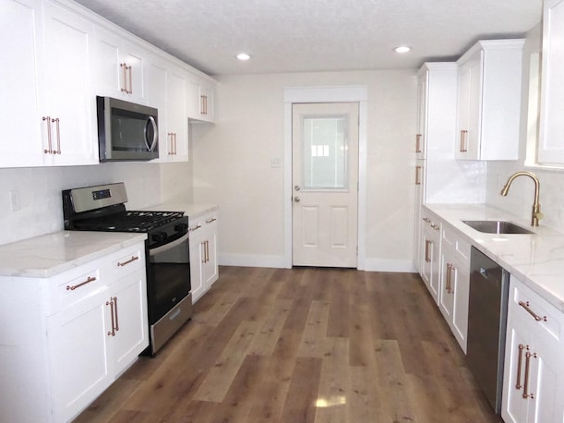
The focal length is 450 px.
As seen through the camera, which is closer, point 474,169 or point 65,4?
point 65,4

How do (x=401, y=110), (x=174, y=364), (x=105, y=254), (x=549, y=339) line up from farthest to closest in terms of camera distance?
1. (x=401, y=110)
2. (x=174, y=364)
3. (x=105, y=254)
4. (x=549, y=339)

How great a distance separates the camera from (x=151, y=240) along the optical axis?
2983 millimetres

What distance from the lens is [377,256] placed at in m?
5.29

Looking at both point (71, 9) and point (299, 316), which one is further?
point (299, 316)

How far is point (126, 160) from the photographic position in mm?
3086

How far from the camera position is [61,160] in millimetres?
2507

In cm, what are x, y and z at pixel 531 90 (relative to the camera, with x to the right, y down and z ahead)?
(191, -92, 341)

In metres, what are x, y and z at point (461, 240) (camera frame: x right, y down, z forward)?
(1.19, 0.19, 2.97)

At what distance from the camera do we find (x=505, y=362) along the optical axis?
7.05ft

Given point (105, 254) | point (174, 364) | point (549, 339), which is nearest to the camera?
point (549, 339)

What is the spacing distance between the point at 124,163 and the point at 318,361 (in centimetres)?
230

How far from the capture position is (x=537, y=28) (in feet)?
10.9

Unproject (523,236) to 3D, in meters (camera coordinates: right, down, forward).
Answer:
(1.46, 0.15, 2.70)

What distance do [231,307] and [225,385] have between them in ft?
4.55

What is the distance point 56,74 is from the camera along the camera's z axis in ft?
8.03

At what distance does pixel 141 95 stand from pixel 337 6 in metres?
1.59

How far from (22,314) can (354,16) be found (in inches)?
105

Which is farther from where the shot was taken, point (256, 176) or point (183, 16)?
point (256, 176)

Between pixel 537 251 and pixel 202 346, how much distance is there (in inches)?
89.5

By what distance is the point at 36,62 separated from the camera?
2294mm

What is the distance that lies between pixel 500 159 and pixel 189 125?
3.47 m

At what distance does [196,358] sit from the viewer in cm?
308
